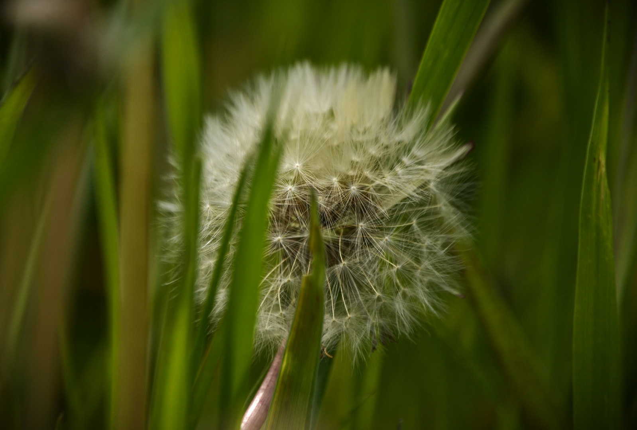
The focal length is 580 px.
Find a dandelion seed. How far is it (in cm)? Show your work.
Pixel: (354, 198)
Opposite edges: (278, 74), (405, 333)
Apparent size = sqrt((405 - 278)^2 + (333 - 74)^2) = 288 px
Actual size: about 3.8 cm
Distance from the camera = focal length * actual size / apparent size = 580 * 3.8 / 288 = 7.7 cm
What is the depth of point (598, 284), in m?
0.066
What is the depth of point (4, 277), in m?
0.083
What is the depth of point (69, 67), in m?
0.060
